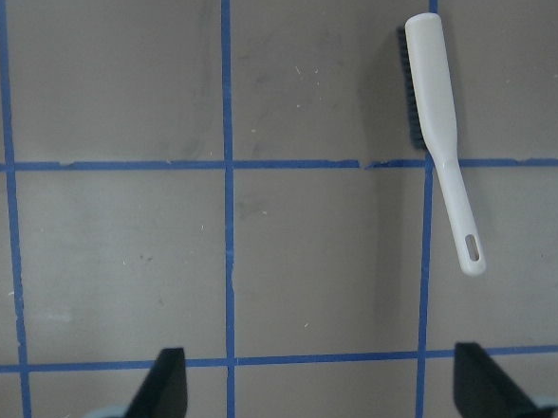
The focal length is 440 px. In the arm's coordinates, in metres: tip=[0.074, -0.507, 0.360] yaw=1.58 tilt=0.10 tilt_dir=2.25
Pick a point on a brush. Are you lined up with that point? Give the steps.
Brush: pixel (432, 121)
Going straight down, the gripper lands at: (274, 232)
Offset right in the picture ≈ 0.166 m
Offset up in the picture ≈ 0.121 m
Picture right, in the arm's axes = (cos(yaw), sin(yaw)) = (cos(1.58), sin(1.58)) = (-0.009, 1.000)
Picture up, in the arm's axes = (-sin(yaw), cos(yaw)) = (-1.000, -0.009)
Move = offset right × picture right + offset up × picture up = 0.166 × (-0.009, 1.000) + 0.121 × (-1.000, -0.009) = (-0.122, 0.165) m
New position = tip + move = (0.074, -0.507) + (-0.122, 0.165) = (-0.048, -0.342) m
Length of the move = √((-0.122)² + 0.165²) = 0.205 m
Lined up (within 0.02 m)? 0.205 ≥ 0.02, so no
